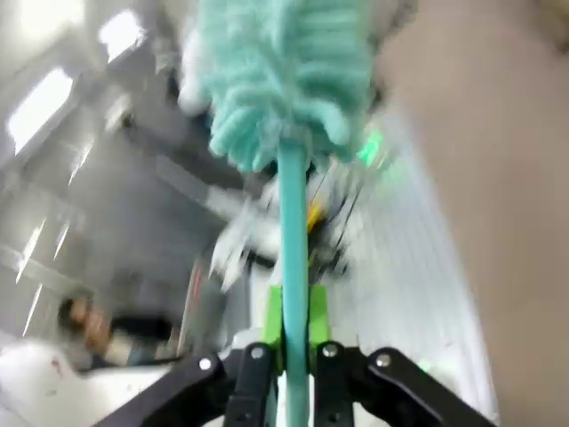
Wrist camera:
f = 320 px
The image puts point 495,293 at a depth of 0.40 m.
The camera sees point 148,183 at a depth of 3.46 m.
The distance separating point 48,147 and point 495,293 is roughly 3.66 m.
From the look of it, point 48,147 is 2.64 m from the camera.
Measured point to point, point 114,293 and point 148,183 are 1.32 m apart.
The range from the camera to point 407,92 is 0.77 m.
